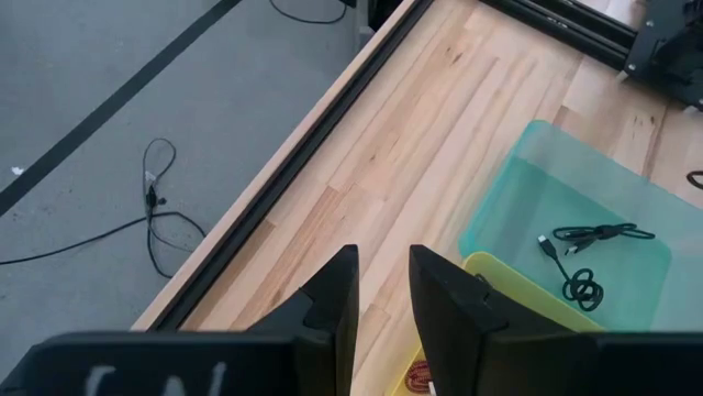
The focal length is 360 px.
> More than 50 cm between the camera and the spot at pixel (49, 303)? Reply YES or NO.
YES
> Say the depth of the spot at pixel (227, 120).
142.2 cm
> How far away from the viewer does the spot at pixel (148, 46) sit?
152.6 cm
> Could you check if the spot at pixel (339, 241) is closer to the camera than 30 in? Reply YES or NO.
YES
